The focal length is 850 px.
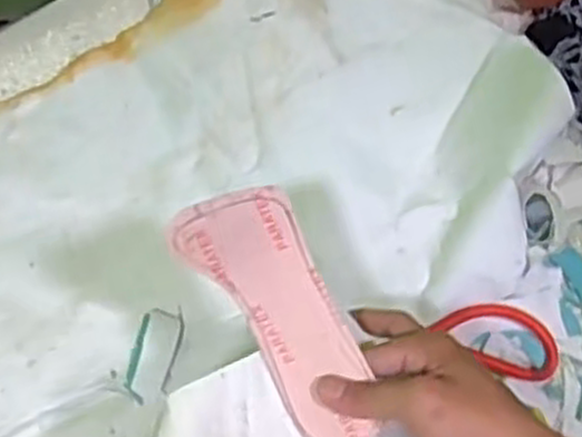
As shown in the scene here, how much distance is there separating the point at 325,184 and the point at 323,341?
210 mm

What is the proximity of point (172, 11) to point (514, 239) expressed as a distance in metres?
0.344

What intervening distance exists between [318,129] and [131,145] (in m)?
0.155

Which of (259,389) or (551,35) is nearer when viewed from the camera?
(259,389)

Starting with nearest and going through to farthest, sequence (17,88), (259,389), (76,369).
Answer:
(259,389) < (76,369) < (17,88)

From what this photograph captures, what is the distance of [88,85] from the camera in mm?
727

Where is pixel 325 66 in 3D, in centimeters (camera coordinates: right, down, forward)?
(2.8, -12.5, 69.5)

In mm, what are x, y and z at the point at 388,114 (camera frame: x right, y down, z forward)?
(81, -86, 695)

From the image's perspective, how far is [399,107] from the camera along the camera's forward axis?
0.696 m

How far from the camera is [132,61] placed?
0.726 metres

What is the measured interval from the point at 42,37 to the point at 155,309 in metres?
0.263

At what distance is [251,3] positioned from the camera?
0.708 m

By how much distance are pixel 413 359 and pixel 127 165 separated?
328mm

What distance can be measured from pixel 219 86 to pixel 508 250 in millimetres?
271

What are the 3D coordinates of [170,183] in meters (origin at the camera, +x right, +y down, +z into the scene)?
(-0.098, -0.029, 0.696)

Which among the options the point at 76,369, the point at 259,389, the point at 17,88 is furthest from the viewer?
the point at 17,88

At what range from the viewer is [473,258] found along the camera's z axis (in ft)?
2.132

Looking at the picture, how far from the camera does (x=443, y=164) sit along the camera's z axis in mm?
684

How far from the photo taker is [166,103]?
71.1 cm

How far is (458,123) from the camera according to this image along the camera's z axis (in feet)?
2.256

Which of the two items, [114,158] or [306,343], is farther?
[114,158]

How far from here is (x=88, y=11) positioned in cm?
74.4

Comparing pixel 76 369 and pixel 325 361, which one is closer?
pixel 325 361
